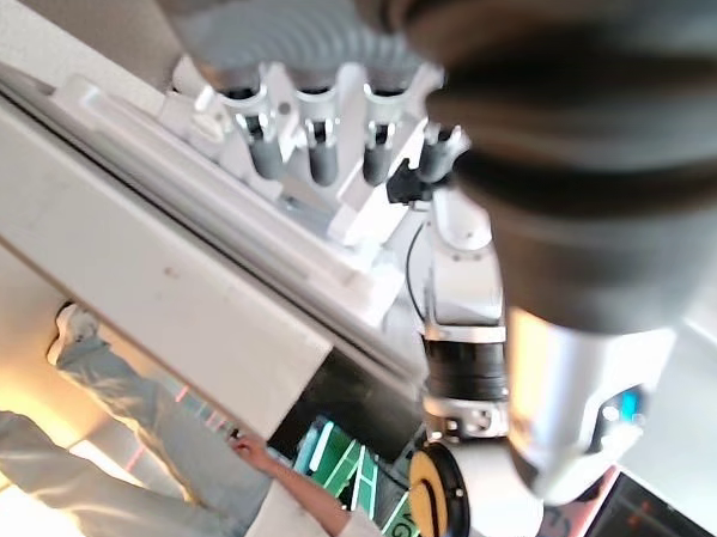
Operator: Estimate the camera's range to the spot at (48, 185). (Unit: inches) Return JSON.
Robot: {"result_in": 5.6}
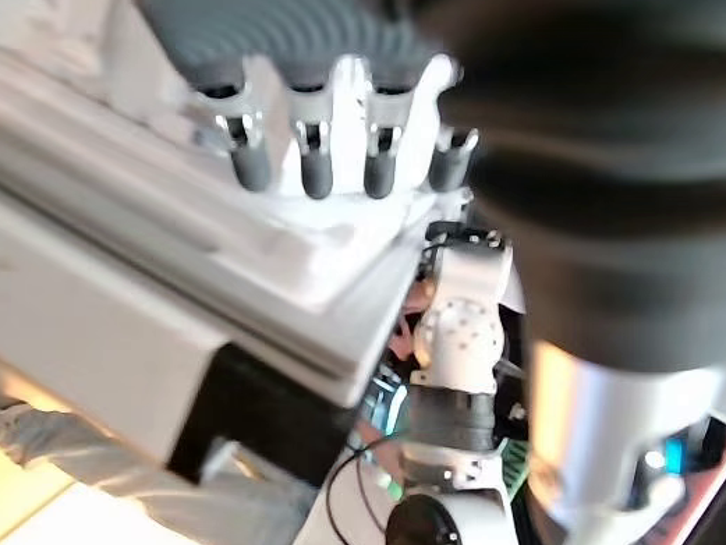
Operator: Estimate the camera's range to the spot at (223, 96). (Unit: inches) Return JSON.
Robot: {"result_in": 4.7}
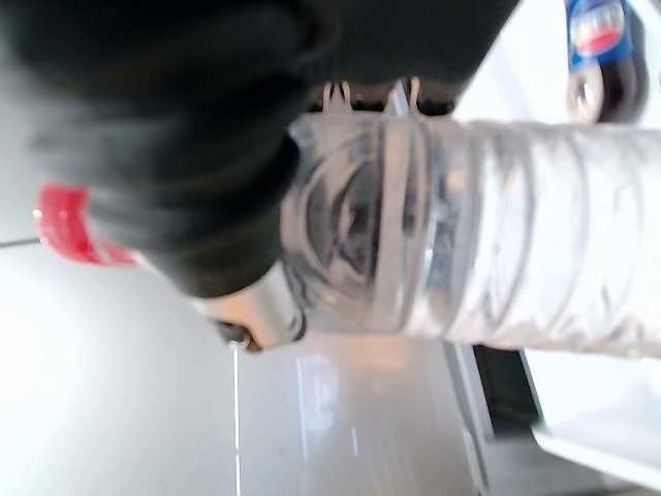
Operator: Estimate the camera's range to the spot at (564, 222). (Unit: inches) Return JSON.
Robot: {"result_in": 3.3}
